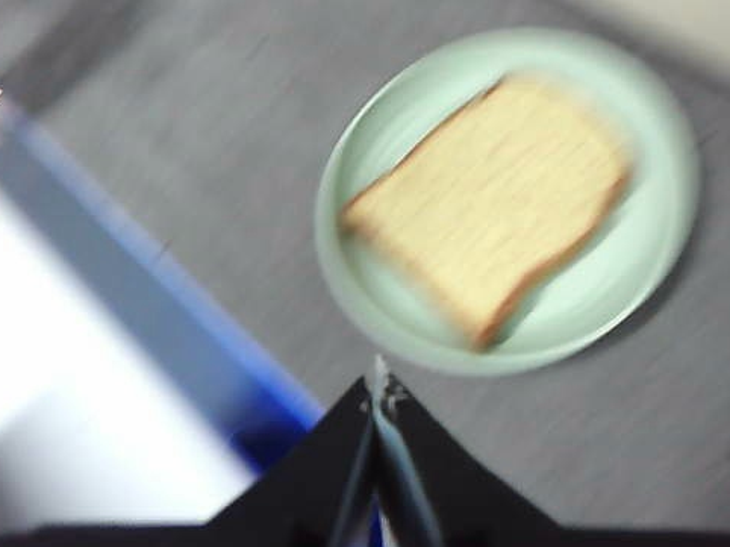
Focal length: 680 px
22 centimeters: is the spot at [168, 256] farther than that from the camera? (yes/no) yes
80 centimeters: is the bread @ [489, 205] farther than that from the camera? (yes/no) no
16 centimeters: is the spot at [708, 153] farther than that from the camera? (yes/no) yes
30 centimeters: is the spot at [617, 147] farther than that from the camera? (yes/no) yes
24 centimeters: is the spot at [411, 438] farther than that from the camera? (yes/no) no
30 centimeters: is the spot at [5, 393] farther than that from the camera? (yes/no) yes
